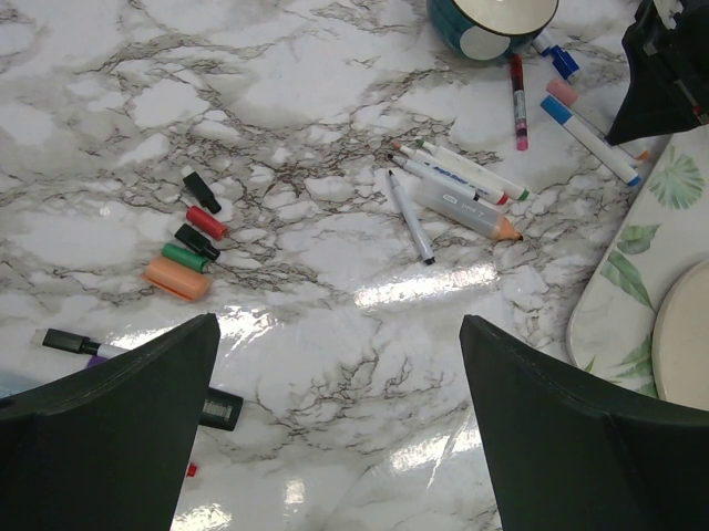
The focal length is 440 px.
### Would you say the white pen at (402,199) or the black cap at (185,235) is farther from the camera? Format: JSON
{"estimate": "white pen"}

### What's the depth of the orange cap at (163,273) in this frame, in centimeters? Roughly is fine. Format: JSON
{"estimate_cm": 30}

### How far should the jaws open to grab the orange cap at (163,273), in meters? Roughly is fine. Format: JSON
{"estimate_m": 0.02}

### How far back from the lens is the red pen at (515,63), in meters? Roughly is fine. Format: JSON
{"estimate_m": 0.42}

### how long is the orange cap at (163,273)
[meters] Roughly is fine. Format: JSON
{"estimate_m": 0.04}

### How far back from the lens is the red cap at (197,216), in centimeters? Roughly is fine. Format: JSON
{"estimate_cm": 32}

